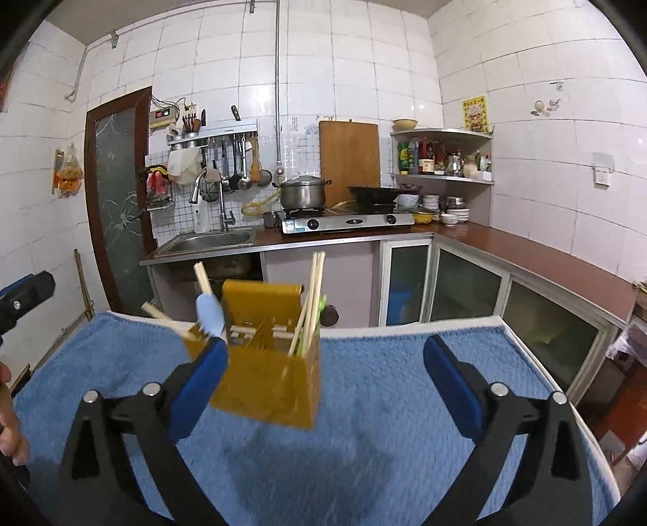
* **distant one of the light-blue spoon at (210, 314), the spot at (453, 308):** the spot at (453, 308)
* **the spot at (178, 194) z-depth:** 4.6 feet
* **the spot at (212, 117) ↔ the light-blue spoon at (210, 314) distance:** 5.1 feet
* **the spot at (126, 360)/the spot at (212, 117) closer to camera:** the spot at (126, 360)
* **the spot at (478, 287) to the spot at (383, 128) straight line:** 4.2 feet
